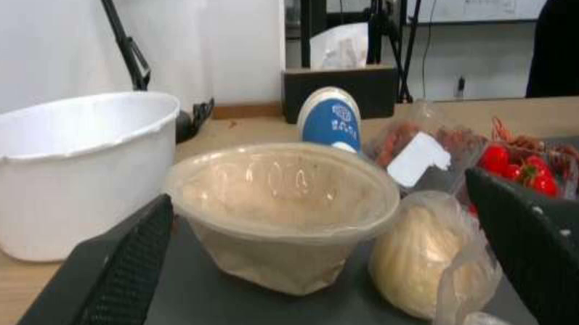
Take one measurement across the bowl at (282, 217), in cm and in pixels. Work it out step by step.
Real span: about 12.7 cm
Edges: (281, 143), (285, 293)
Apparent span = sqrt((285 - 281)^2 + (293 - 143)^2) = 150 px
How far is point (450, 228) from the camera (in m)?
0.258
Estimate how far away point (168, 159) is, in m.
0.400
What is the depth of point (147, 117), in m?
0.480
